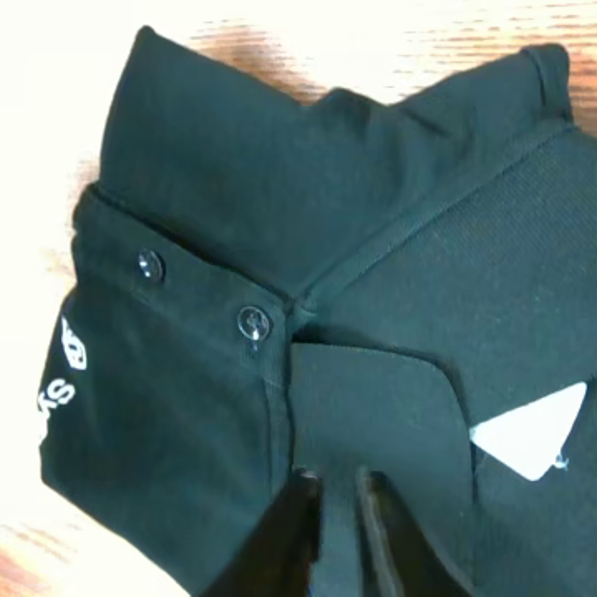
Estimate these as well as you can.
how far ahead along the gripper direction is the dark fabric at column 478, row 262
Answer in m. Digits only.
0.077

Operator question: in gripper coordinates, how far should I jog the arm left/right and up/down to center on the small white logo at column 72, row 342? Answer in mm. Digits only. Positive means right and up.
[-113, -40]

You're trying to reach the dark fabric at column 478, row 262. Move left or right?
right

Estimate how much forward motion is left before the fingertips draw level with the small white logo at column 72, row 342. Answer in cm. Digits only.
12.5

